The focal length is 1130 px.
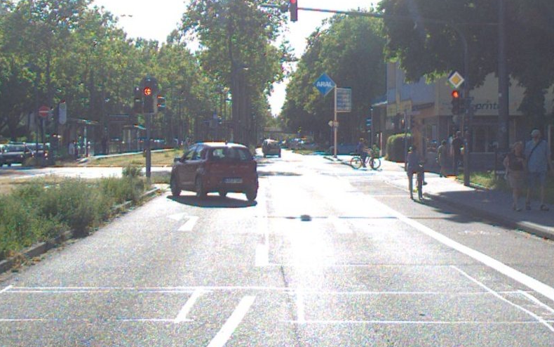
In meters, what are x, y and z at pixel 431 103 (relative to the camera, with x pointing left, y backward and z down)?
(-9.59, -69.85, -4.11)

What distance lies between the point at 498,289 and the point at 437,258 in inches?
139

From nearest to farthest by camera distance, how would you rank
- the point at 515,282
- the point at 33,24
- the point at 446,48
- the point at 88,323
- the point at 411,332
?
the point at 411,332
the point at 88,323
the point at 515,282
the point at 446,48
the point at 33,24

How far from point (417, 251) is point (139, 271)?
466 cm

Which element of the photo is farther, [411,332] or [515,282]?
[515,282]

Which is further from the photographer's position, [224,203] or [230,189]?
[230,189]

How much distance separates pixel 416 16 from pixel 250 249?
2434 centimetres

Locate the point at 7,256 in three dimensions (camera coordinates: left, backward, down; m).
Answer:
(3.19, -14.00, 0.94)

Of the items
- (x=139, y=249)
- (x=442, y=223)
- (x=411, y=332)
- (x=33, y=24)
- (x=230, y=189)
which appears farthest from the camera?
(x=33, y=24)

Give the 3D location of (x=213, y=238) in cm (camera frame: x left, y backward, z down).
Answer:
(100, -1848, 99)

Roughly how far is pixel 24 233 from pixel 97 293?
5203mm

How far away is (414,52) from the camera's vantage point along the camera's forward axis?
4203 cm

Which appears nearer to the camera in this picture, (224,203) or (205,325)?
(205,325)

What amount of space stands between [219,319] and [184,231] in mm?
10331

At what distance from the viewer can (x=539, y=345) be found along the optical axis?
333 inches

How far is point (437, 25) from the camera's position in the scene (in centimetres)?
3984

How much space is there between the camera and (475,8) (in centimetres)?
4720

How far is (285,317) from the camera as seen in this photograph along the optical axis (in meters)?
9.89

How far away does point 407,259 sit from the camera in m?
15.1

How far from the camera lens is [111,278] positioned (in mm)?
12778

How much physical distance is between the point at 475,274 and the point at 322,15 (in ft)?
86.2

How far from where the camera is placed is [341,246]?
17.2 meters

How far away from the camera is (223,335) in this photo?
8.92 meters
